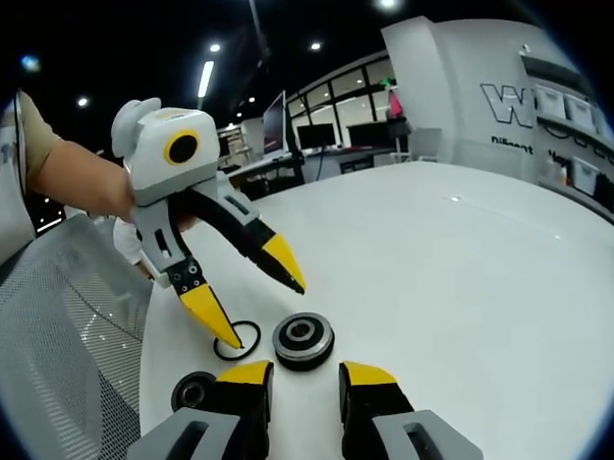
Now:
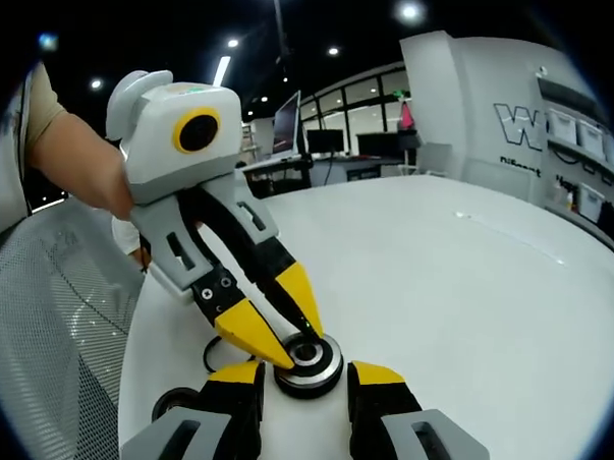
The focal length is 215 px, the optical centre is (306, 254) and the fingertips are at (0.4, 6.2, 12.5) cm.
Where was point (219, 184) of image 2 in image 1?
[207, 185]
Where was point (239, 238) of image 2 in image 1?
[230, 223]
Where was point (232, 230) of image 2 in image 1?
[223, 219]
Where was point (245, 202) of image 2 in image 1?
[230, 195]
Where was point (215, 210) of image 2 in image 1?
[207, 205]
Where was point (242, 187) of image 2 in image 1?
[225, 185]
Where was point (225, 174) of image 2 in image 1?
[211, 178]
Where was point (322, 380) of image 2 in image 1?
[314, 353]
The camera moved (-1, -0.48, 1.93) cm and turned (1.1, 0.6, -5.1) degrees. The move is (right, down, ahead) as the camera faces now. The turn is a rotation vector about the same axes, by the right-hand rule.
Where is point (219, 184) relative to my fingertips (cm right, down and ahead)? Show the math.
In image 1: (207, 185)
Lens distortion: too large to triangulate
Estimated depth ≈ 13.1 cm
Right of the camera ≈ -5.8 cm
Down from the camera ≈ -4.7 cm
From the fingertips = (right, down, depth) - fingertips = (-5.8, -4.7, 13.1) - (0.4, 6.2, 12.5) = (-6.2, -10.9, 0.6) cm
Is that point where the fingertips would close? no
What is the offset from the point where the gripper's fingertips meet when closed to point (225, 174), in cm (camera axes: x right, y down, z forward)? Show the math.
In image 1: (211, 178)
Lens distortion: too large to triangulate
Estimated depth ≈ 13.5 cm
Right of the camera ≈ -5.6 cm
Down from the camera ≈ -5.6 cm
From the fingertips = (right, down, depth) - fingertips = (-5.6, -5.6, 13.5) - (0.4, 6.2, 12.5) = (-6.0, -11.8, 1.0) cm
Is that point where the fingertips would close? no
